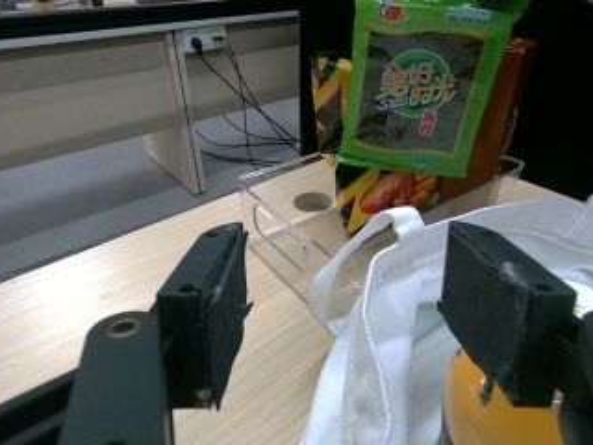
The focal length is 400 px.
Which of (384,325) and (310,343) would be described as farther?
(310,343)

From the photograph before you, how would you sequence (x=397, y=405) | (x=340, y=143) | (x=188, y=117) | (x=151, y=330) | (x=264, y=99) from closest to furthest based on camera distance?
1. (x=151, y=330)
2. (x=397, y=405)
3. (x=340, y=143)
4. (x=188, y=117)
5. (x=264, y=99)

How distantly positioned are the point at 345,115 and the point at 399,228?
170 millimetres

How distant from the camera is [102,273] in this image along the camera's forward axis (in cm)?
40.3

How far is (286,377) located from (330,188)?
0.274 metres

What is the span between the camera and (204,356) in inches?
2.83

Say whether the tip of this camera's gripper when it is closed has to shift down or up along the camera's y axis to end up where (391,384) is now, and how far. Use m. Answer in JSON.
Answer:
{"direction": "down", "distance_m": 0.074}

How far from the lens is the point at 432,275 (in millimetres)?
275

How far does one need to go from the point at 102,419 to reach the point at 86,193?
2.030 meters

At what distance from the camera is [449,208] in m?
0.359

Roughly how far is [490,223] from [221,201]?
1.104 feet

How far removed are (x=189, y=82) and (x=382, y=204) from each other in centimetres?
137.0

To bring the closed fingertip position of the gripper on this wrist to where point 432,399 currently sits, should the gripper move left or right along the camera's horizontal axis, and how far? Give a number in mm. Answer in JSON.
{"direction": "right", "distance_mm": 80}

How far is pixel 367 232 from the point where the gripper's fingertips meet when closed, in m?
0.105

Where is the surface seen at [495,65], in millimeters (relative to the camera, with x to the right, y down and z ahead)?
(146, -115, 288)

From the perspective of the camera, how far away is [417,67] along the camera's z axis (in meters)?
0.301

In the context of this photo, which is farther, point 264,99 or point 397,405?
point 264,99

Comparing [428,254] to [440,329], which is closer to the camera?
[428,254]

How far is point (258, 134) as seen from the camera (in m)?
2.260

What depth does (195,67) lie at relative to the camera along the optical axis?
1548 mm

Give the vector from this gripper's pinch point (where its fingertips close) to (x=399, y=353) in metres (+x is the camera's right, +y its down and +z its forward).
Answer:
(0.042, 0.064, 0.106)

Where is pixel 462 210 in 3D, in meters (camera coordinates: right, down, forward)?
(0.160, -0.012, 0.380)

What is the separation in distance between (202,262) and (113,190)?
6.496ft

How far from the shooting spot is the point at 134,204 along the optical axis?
176.5 centimetres

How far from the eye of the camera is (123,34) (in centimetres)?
134.5

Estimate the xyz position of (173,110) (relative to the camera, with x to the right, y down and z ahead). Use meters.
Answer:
(-0.478, -0.437, 1.587)

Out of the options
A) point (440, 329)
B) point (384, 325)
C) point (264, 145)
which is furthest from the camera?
point (264, 145)
